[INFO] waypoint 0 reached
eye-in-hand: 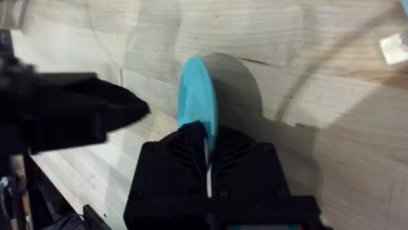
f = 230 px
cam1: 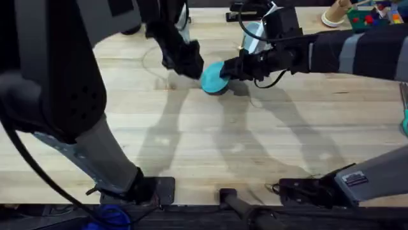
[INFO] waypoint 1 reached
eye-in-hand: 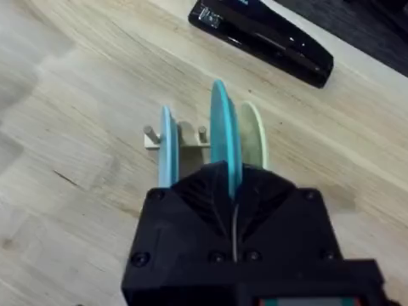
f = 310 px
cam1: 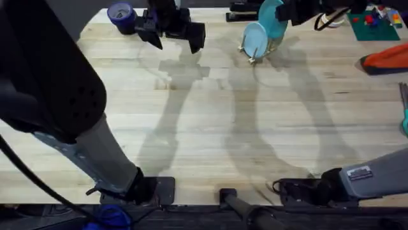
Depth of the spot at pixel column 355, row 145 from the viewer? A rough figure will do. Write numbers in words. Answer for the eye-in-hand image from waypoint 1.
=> Thirty-six centimetres.
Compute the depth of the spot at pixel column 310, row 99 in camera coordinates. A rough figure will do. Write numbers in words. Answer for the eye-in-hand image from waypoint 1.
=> Thirty-seven centimetres.
